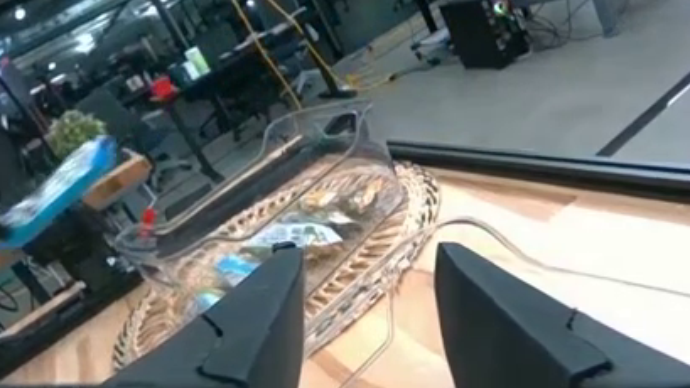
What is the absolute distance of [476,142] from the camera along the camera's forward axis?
286.3 cm

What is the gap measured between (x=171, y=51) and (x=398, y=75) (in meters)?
1.999

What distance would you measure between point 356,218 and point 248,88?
4.583m

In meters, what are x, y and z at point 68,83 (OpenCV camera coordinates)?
(-2.297, -0.918, 4.459)

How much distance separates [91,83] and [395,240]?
4.652 meters

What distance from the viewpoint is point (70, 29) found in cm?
440.9

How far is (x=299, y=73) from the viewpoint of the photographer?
513.8cm

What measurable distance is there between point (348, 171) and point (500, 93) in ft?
9.255

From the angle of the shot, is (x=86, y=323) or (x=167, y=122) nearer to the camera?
(x=86, y=323)

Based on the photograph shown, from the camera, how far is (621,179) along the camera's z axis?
0.409 meters

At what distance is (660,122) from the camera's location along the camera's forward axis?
2.190m

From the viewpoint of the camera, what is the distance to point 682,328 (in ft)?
0.950

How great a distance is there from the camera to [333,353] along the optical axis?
1.339ft

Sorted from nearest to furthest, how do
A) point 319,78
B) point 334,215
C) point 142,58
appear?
point 334,215 → point 142,58 → point 319,78

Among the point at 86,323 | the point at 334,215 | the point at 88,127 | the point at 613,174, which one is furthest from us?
the point at 88,127

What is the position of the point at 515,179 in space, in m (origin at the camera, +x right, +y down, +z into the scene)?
(0.153, -0.013, 0.500)

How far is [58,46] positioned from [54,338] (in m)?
4.434

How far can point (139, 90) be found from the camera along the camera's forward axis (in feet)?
15.193

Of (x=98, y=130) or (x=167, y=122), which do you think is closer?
(x=98, y=130)

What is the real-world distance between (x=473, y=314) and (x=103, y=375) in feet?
1.809

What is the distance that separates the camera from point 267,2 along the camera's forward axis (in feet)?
15.957

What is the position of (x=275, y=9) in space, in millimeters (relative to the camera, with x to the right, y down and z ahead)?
(-626, -1665, 4892)

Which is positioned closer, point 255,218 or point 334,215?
point 334,215
